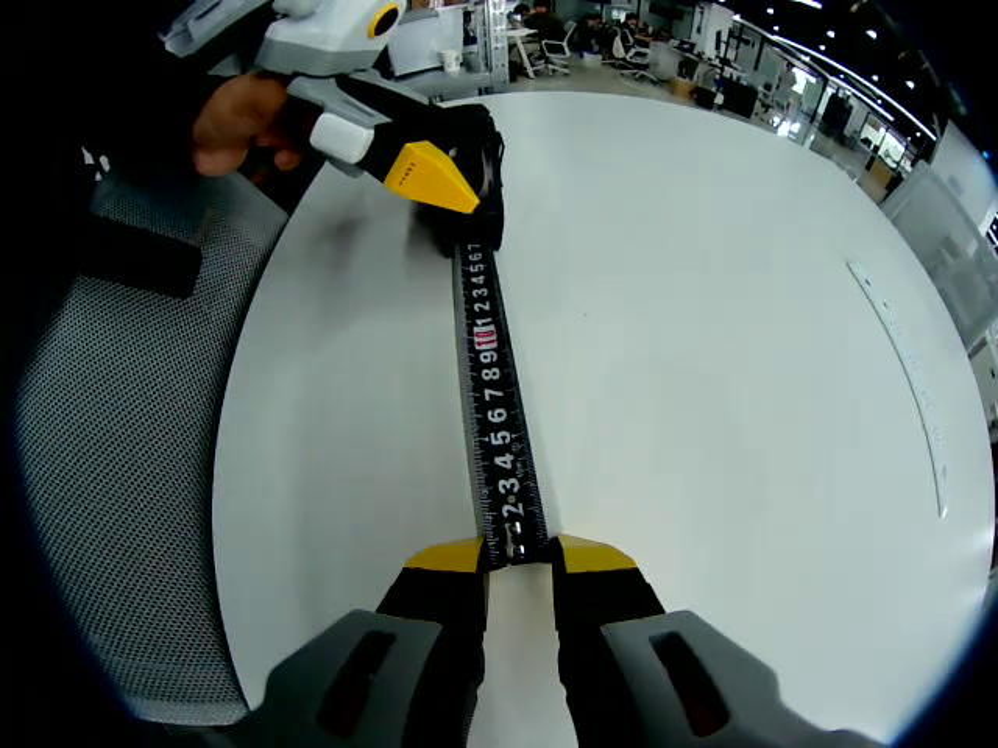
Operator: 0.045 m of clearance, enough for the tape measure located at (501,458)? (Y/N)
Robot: Y
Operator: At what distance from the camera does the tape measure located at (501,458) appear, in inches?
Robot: 5
